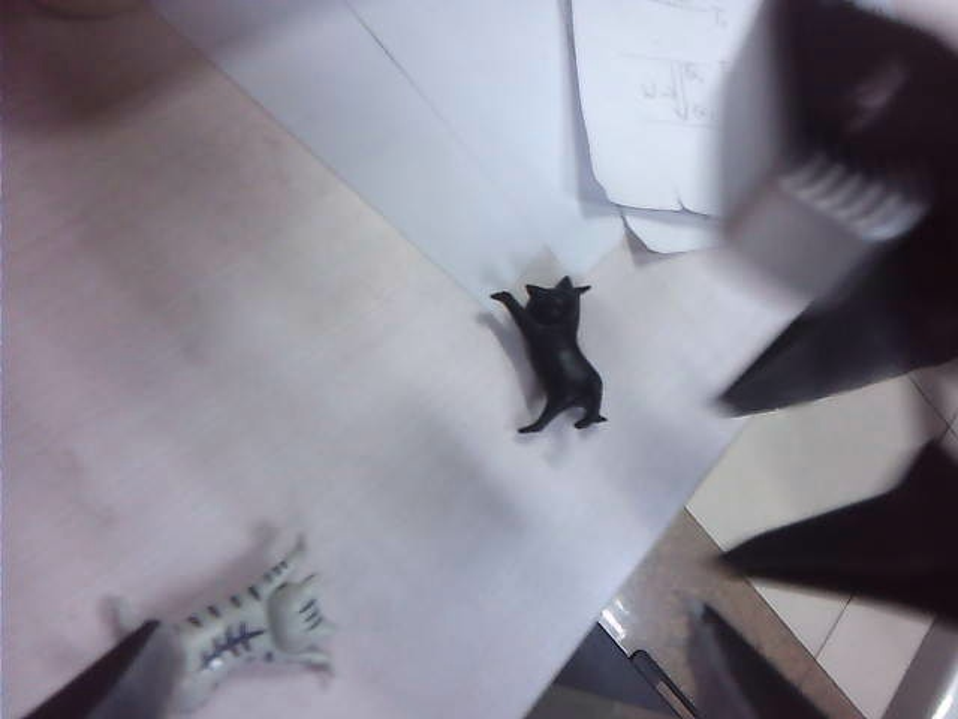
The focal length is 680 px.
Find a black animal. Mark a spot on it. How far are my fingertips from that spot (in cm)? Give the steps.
Where the fingertips would meet: pixel (425, 633), depth: about 9.5 cm
Black animal: pixel (547, 321), depth: about 25.2 cm
Forward = object depth - fingertip depth = 25.2 - 9.5 = 15.7 cm
Right of the fingertips: about 3.0 cm
Down from the fingertips: about -5.3 cm
Distance = sqrt(forward^2 + right^2 + down^2) = sqrt(15.7^2 + 3.0^2 + (-5.3)^2) = 16.8 cm
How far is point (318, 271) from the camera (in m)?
0.229
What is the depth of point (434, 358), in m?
0.239
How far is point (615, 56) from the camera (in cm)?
29.8
